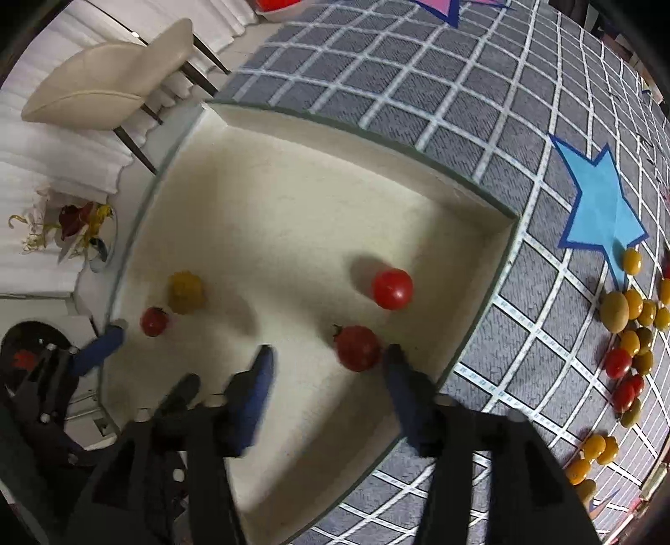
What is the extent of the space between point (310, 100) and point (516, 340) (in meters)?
0.21

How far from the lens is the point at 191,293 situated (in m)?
0.14

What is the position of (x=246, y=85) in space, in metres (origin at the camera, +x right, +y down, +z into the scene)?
(-0.072, -0.175, 0.166)

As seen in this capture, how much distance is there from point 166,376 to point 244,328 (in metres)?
0.09

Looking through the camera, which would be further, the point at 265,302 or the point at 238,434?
the point at 265,302

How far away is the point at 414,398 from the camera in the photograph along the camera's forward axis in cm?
7.3

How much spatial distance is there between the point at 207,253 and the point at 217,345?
0.202 feet

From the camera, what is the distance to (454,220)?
126 millimetres

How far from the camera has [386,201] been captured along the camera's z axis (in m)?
0.14

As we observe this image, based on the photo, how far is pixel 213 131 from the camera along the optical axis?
15.7cm

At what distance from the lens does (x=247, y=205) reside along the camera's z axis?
0.15m

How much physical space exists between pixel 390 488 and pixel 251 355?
0.13 meters

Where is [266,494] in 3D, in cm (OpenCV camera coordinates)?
(-4.8, 15.9, 14.4)

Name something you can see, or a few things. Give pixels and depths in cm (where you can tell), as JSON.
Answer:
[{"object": "white square tray", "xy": [350, 138], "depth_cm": 11.7}, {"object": "yellow-green fruit", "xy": [186, 292], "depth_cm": 13.7}, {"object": "stemmed tomato", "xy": [154, 321], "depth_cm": 15.1}, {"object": "blue star", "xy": [603, 214]}]

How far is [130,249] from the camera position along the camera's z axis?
146mm

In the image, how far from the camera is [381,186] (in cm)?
13.6

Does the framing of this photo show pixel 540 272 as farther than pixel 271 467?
No
